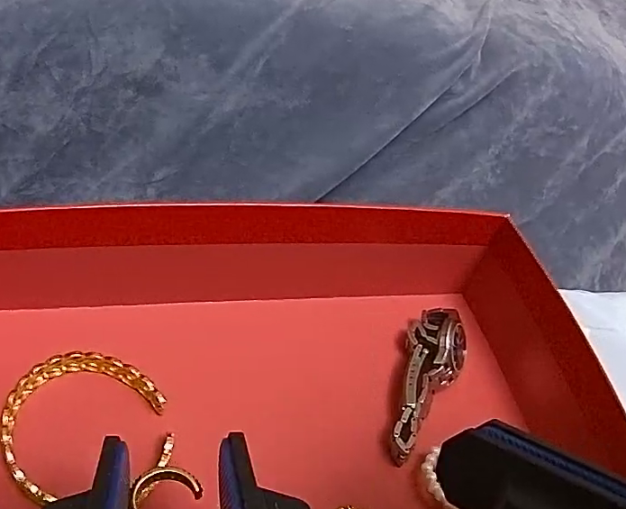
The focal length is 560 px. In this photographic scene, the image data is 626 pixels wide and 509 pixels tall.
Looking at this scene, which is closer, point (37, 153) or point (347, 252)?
point (347, 252)

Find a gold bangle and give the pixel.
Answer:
[31,397]

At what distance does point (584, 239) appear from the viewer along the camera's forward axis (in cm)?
86.8

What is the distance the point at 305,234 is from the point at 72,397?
0.335 ft

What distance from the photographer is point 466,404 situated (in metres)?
0.218

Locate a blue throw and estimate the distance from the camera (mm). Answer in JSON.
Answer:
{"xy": [140, 10], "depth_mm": 542}

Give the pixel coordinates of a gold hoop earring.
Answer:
(164, 503)

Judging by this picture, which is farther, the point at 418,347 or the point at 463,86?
the point at 463,86

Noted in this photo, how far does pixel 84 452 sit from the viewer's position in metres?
0.158

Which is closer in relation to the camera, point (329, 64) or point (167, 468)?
point (167, 468)

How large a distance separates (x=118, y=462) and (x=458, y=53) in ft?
2.302

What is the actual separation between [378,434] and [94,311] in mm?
116

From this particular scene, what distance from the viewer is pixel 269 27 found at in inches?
23.35

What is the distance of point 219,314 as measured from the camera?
0.703 feet

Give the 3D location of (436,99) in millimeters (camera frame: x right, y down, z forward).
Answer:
(166, -200, 697)

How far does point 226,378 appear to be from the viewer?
0.195 meters

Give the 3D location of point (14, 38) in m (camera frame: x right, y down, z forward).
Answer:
(-0.299, -0.241, 0.502)

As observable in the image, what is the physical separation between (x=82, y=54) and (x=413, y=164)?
429 millimetres

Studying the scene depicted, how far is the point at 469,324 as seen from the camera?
0.822 ft

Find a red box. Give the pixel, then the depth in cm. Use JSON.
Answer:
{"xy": [203, 222], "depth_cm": 19.0}

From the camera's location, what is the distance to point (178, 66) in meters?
0.580
